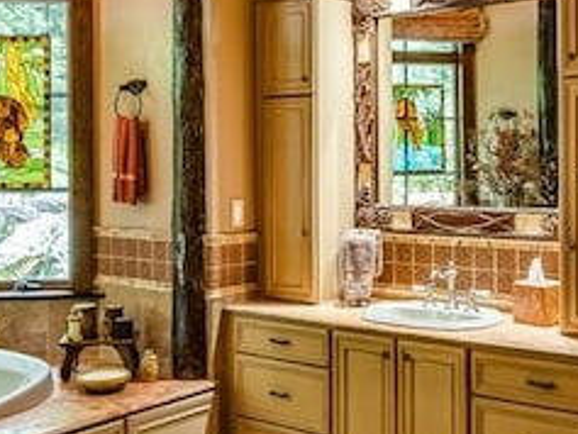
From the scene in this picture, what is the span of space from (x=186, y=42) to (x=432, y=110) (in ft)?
3.69

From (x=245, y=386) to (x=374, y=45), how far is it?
64.8 inches

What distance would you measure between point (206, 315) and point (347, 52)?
135 centimetres

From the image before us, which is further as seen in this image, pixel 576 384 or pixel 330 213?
pixel 330 213

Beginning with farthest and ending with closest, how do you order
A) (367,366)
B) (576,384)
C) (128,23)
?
(128,23)
(367,366)
(576,384)

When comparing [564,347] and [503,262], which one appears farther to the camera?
[503,262]

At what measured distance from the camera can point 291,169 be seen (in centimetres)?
386

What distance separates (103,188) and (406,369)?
68.1 inches

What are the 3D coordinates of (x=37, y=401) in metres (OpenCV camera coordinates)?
(-0.97, 0.71, 3.34)

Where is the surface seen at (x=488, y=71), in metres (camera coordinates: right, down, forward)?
(0.85, -0.62, 3.62)

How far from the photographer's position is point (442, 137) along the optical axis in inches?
149

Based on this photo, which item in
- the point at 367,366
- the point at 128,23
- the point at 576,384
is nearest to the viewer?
the point at 576,384

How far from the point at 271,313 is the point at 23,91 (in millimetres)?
1618

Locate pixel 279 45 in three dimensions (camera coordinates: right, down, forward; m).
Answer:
(-0.04, -0.78, 3.88)

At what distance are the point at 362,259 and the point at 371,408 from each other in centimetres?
71

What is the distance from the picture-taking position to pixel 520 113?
3.54 meters

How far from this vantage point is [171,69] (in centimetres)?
376

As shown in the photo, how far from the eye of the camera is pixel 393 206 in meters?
3.91

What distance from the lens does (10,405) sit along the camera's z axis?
3.22 meters

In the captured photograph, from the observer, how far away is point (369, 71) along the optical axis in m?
3.92

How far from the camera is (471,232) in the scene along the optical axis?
3.65m

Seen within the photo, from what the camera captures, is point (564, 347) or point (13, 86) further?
point (13, 86)

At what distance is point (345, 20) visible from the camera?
391cm
